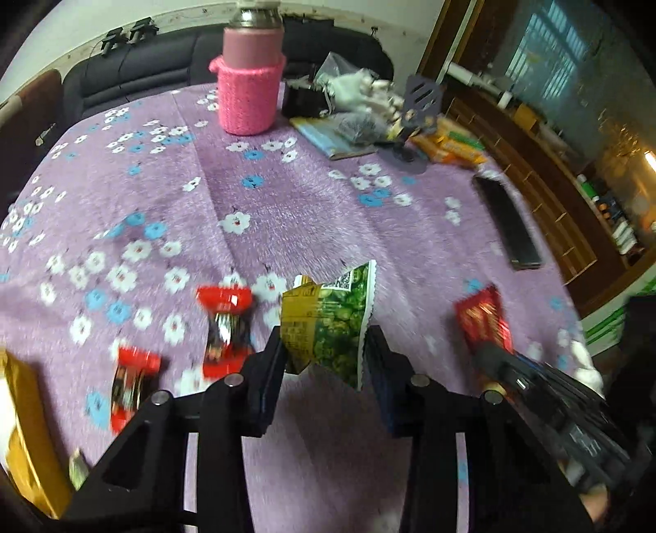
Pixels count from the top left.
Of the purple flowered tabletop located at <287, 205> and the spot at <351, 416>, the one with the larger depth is the purple flowered tabletop located at <287, 205>.
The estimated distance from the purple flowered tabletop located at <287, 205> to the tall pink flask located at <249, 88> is 15.2 centimeters.
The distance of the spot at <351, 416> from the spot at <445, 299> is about 12.9 centimeters.
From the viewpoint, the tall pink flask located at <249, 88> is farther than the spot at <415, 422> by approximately 15.7 centimeters.
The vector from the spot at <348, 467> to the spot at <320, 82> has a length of 43.6 centimeters.
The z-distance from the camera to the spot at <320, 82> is 29.5 centimeters.
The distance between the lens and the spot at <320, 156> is 27.3 centimeters.
